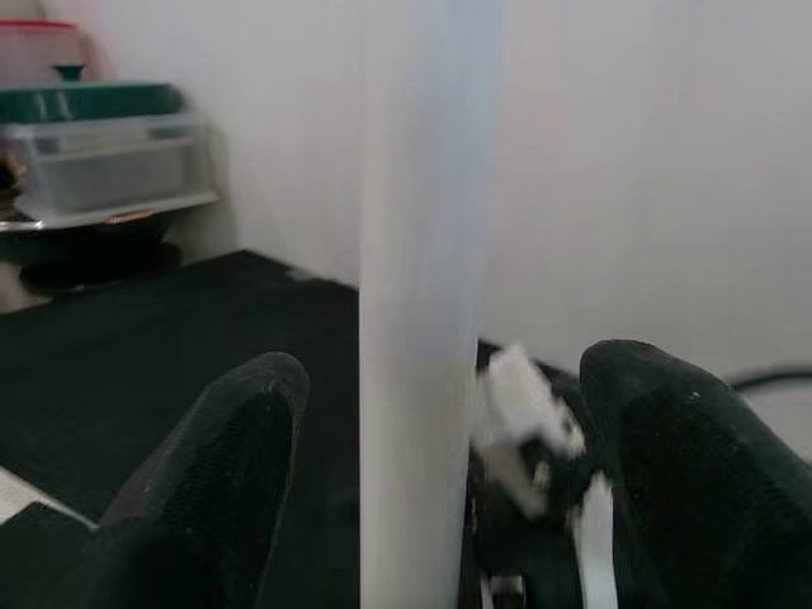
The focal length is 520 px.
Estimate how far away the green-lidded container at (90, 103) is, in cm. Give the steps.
True size ~ 5.8 cm
Endpoints: (89, 82), (91, 120)
Size in the image = sqrt((91 - 89)**2 + (120 - 82)**2) = 38 px
Distance from the camera = focal length * true size / size in the image = 520 * 5.8 / 38 = 79.4 cm
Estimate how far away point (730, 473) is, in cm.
6.4
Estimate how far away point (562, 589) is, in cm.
16.0
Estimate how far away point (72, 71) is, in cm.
99.2
